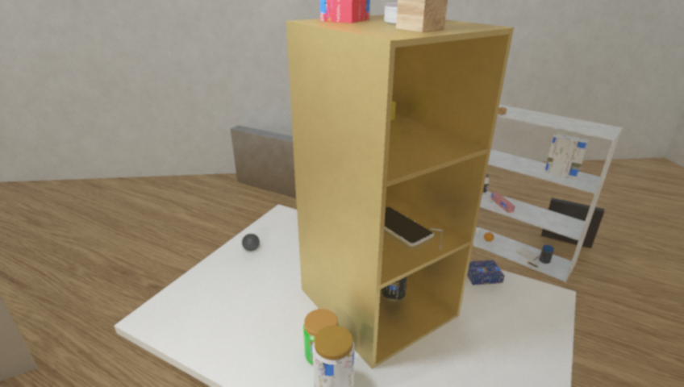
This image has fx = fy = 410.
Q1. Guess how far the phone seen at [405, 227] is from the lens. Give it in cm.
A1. 96.5

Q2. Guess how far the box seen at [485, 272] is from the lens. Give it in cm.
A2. 115.7

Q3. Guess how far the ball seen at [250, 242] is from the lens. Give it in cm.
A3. 125.5

